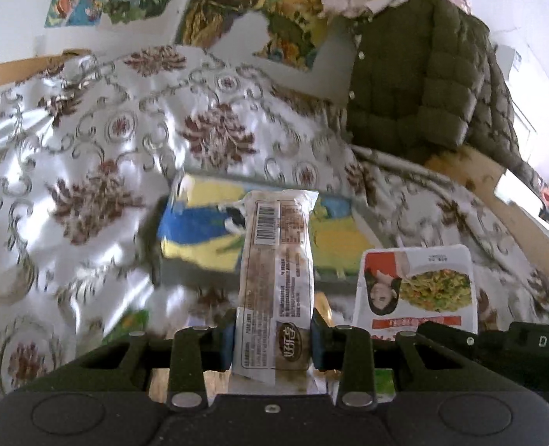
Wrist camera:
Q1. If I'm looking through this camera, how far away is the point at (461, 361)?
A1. Estimated at 0.066 meters.

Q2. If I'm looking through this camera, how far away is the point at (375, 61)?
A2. Estimated at 0.751 meters.

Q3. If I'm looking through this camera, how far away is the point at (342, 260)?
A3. Estimated at 0.445 meters.

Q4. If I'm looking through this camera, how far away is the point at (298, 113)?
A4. Estimated at 0.697 meters.

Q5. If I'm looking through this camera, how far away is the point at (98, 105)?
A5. Estimated at 0.466 meters.

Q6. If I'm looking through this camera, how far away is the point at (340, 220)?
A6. Estimated at 0.553 meters.

